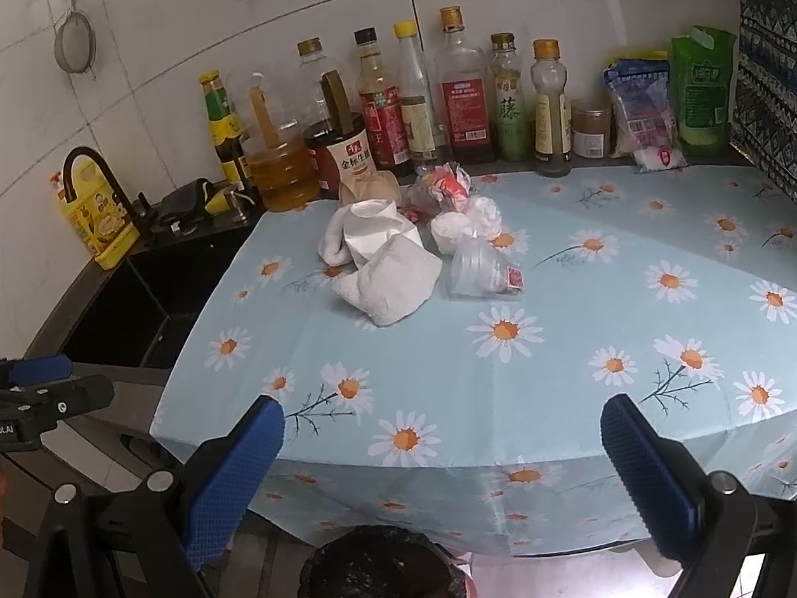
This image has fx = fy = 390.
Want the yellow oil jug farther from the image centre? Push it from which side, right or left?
right

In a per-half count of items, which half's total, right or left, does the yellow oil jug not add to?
right

